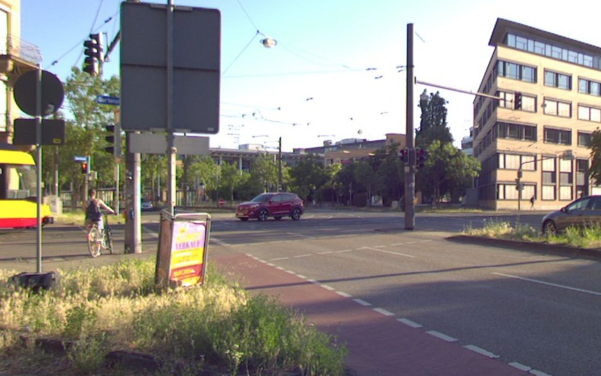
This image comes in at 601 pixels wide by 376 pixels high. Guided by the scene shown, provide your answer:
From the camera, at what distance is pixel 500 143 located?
224 feet

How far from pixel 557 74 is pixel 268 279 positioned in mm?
73666

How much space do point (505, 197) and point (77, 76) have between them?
46724mm

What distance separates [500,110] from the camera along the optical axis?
68232mm

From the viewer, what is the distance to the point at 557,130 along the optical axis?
7438 cm

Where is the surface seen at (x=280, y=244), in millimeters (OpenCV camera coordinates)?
(-531, 1580, 17540)

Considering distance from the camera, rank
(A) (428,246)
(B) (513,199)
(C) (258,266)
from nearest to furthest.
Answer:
(C) (258,266) → (A) (428,246) → (B) (513,199)

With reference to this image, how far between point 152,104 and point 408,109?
1674cm

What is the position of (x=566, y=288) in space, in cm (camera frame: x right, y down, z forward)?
(388, 142, 847)

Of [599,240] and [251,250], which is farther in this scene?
[251,250]

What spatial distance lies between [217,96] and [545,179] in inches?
2839

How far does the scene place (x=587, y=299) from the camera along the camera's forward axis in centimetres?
760

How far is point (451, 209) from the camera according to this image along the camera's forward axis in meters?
76.2

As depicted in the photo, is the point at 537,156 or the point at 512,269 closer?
the point at 512,269

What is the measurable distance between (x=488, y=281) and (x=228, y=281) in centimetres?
408

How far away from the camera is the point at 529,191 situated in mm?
71157

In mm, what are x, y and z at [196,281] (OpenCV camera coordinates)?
(-1336, 1194, 8100)

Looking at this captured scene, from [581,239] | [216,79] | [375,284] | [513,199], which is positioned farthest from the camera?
[513,199]

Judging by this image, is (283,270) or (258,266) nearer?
(283,270)

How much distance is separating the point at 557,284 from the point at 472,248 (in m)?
5.92

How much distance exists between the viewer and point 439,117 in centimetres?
7625

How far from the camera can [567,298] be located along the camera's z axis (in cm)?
778

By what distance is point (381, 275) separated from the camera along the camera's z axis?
10.5 meters
